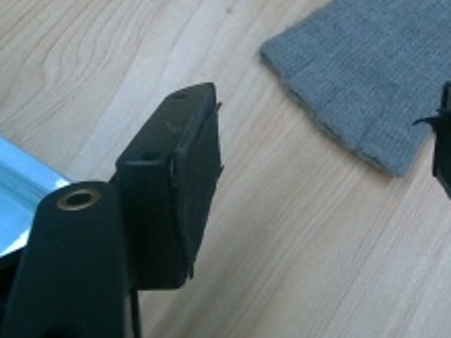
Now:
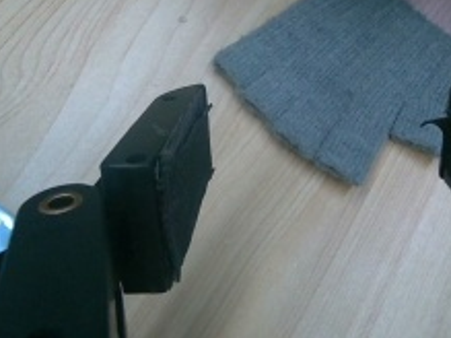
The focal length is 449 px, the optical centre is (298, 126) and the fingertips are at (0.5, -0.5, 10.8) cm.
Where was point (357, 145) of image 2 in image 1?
[400, 136]
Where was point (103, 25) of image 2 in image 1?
[155, 15]
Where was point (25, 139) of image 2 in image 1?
[82, 122]
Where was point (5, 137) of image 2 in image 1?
[63, 119]
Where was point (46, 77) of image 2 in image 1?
[101, 64]
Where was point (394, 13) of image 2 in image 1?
[440, 5]
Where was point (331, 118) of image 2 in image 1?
[374, 109]
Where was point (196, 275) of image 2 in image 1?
[239, 258]
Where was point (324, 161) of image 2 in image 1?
[366, 152]
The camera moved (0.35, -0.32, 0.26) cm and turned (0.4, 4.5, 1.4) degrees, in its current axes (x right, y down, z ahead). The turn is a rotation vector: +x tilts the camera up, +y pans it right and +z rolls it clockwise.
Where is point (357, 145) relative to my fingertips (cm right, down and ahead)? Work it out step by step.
Same point in image 1: (400, 136)
Lens distortion: small
Without the rotation = (400, 136) rotated by (-0.4, -4.5, -1.4) degrees = (364, 137)
Shift in y = 137 − 145 = -8 px, too small to triangulate
Estimated depth ≈ 21.1 cm
Right of the camera = (x − centre x) × depth / focal length = (357 − 298) × 21.1 / 449 = 2.8 cm
Down from the camera = (y − centre y) × depth / focal length = (145 − 126) × 21.1 / 449 = 0.9 cm
Offset = (right, down, depth) − fingertips = (2.8, 0.9, 21.1) − (0.5, -0.5, 10.8) = (2.3, 1.4, 10.3) cm
Between the fingers? no
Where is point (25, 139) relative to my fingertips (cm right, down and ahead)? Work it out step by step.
Same point in image 1: (82, 122)
Lens distortion: small
Without the rotation = (82, 122) rotated by (-0.4, -4.5, -1.4) degrees = (37, 131)
Shift in x = 37 − 25 = 12 px
Pixels from centre = 37 − 298 = -261 px
Depth = (focal length × move right − pixels from centre × move ahead) / shift = (449 × 0.35 − (-261) × 0.26) / 12 = (157.15 − (-67.86)) / 12 = 225.01 / 12 = 18.8 cm
Right of the camera ≈ -11.6 cm
Down from the camera ≈ 0.6 cm
Offset = (right, down, depth) − fingertips = (-11.6, 0.6, 18.8) − (0.5, -0.5, 10.8) = (-12.1, 1.1, 8.0) cm
Between the fingers? no
